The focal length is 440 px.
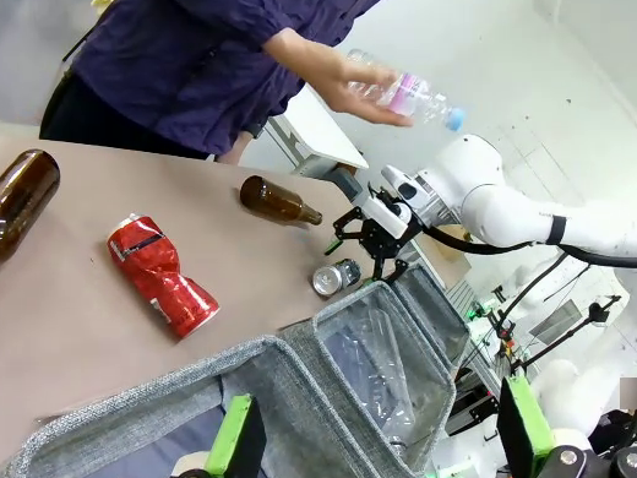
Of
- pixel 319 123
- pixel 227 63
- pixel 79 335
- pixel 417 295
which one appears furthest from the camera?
pixel 319 123

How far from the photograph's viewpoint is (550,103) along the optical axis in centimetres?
335.9

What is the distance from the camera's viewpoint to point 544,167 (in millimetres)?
3394

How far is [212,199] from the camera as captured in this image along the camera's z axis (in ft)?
2.134

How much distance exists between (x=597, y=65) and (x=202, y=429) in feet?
13.419

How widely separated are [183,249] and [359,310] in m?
0.304

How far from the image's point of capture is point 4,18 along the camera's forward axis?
1892 millimetres

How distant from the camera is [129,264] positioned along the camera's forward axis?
402 millimetres

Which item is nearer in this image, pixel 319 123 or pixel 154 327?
pixel 154 327

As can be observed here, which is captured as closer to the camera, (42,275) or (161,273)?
(42,275)

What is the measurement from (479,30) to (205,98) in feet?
11.681

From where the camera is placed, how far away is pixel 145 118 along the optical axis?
627 mm

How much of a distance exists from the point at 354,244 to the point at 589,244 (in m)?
0.537

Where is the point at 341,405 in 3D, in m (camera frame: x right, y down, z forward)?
(0.024, 0.173, 0.438)

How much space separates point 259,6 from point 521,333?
2788 millimetres

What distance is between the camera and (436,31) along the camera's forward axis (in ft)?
10.614

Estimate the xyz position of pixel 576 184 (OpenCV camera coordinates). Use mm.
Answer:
(2147, -499, 3263)

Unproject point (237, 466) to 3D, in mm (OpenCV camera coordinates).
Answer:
(-22, 60, 105)

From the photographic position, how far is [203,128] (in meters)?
0.695

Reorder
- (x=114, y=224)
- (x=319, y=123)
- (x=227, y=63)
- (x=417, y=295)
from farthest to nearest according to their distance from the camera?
(x=319, y=123) → (x=417, y=295) → (x=227, y=63) → (x=114, y=224)

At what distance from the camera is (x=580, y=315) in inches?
93.61

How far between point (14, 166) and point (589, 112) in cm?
397.6

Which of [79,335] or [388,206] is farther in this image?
[388,206]
